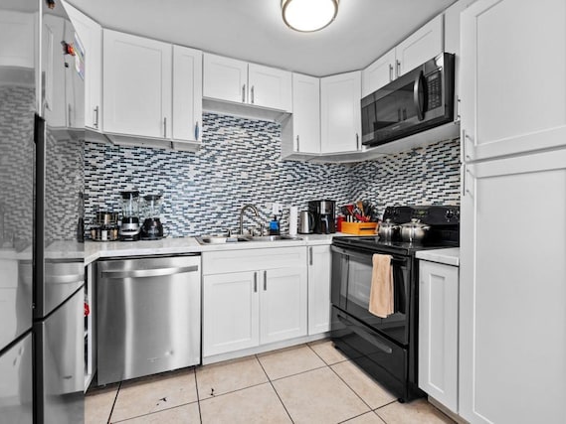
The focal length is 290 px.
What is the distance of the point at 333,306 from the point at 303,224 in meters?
0.86

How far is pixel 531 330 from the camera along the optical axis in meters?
1.14

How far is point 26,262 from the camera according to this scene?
757 millimetres

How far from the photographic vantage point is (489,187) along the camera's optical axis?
1288 millimetres

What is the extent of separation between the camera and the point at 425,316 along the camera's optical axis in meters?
1.62

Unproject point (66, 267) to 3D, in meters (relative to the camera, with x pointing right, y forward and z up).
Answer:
(-0.76, 1.02, -0.20)

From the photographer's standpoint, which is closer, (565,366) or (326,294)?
(565,366)

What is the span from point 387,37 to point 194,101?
1566mm

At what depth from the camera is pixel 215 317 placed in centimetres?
211

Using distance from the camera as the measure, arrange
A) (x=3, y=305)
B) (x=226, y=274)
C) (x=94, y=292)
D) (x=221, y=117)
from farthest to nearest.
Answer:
(x=221, y=117) → (x=226, y=274) → (x=94, y=292) → (x=3, y=305)

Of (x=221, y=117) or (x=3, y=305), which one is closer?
(x=3, y=305)

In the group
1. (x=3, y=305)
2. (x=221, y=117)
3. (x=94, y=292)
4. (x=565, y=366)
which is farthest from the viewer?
(x=221, y=117)

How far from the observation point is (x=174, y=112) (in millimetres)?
2250

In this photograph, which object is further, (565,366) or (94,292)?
(94,292)

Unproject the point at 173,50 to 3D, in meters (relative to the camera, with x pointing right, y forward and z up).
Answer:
(-0.85, 2.24, 1.25)

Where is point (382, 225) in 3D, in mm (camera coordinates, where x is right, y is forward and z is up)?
(758, 2215, -107)

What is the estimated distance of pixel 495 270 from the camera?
1266mm

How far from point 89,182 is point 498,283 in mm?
2751

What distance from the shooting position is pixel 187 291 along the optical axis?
1997 millimetres

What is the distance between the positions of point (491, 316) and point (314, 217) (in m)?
1.82

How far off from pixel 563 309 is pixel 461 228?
0.49 m

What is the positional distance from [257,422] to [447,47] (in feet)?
8.21

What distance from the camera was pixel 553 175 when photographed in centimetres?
107
